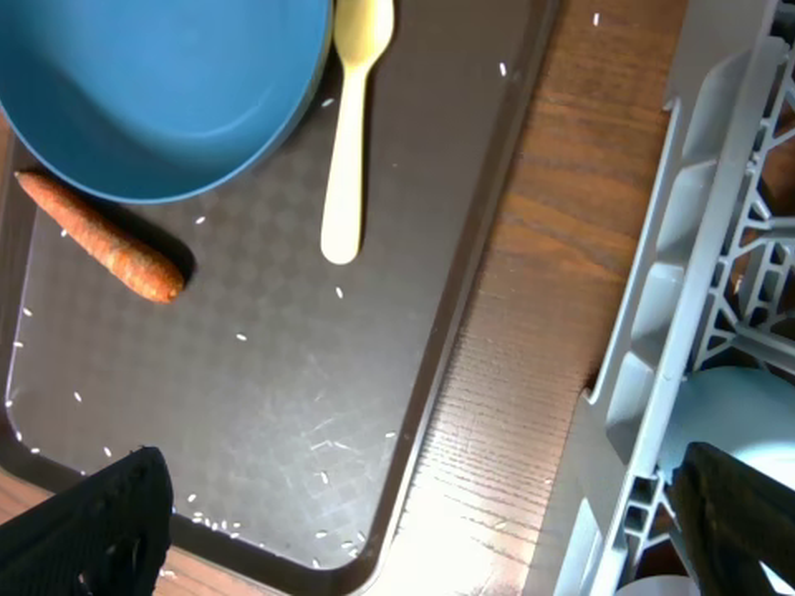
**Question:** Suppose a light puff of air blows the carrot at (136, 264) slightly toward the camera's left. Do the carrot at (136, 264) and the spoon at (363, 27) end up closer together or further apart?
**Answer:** further apart

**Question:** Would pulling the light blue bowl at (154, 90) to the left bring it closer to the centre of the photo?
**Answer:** no

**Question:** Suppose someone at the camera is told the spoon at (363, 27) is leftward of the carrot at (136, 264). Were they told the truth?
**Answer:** no

